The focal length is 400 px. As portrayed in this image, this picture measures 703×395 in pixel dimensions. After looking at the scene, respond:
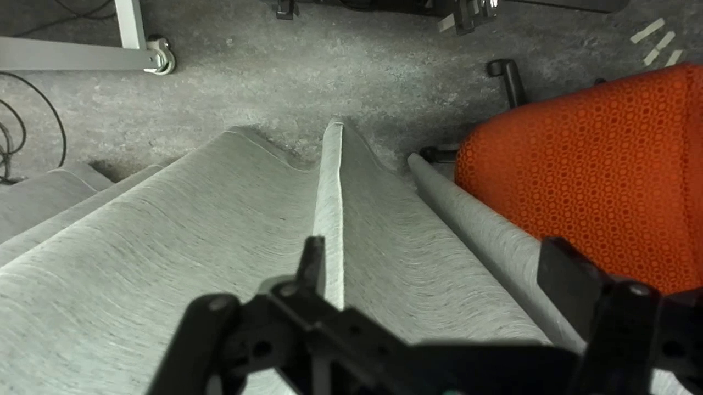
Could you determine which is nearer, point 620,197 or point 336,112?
point 620,197

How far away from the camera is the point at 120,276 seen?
480mm

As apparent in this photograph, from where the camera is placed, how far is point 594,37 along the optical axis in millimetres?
1315

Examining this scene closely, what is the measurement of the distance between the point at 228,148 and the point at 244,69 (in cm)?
42.4

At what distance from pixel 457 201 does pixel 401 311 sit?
1.253 feet

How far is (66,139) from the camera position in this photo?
145.5 cm

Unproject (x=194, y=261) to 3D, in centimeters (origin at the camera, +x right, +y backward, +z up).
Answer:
(-23.8, -60.7, -9.4)

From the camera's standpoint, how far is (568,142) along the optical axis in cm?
80.5

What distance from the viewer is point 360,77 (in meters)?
1.341

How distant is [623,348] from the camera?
3.34 inches

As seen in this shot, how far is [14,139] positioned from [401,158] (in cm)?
140.1

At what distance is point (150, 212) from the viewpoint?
0.627 m

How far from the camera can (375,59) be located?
1324 mm

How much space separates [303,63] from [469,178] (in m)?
0.749

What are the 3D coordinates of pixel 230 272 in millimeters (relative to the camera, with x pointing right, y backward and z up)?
(-194, -637, -116)

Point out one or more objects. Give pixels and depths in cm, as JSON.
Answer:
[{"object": "curtain", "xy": [219, 203], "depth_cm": 80.1}]

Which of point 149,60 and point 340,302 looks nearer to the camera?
point 340,302

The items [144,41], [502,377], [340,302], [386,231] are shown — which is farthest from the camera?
[144,41]
